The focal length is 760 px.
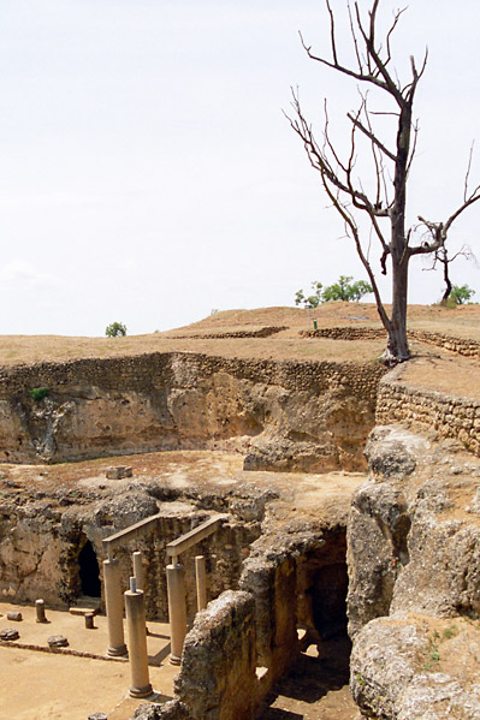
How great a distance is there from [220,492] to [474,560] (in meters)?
9.80

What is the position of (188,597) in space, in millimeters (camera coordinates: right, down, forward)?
(-1205, 5603, 17325)

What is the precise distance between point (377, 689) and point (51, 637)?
435 inches

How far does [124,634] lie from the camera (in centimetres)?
1717

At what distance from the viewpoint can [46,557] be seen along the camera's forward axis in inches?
749

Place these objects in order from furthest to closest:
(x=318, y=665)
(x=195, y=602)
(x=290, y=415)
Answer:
(x=290, y=415), (x=195, y=602), (x=318, y=665)

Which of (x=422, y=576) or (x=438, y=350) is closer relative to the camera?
(x=422, y=576)

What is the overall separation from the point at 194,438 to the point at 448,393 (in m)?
11.5

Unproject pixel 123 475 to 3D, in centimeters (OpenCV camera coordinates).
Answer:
(-314, 311, 2008)

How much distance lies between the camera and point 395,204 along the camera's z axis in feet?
65.8

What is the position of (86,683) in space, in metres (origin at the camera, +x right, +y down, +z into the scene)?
(-3.10, 6.52, 14.53)

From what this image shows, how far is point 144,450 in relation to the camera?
78.1 feet

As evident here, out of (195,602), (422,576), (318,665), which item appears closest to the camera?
(422,576)

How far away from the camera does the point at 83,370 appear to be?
24.2 meters

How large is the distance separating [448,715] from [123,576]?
12.6 meters

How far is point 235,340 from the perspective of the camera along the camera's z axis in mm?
25323

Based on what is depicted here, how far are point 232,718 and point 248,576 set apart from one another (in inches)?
113

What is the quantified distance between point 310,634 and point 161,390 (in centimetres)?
1077

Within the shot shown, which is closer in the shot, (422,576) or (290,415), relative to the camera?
(422,576)

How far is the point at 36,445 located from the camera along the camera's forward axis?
76.7 feet

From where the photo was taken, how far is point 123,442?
23.9m

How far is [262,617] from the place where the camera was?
13195mm

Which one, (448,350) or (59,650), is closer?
(59,650)
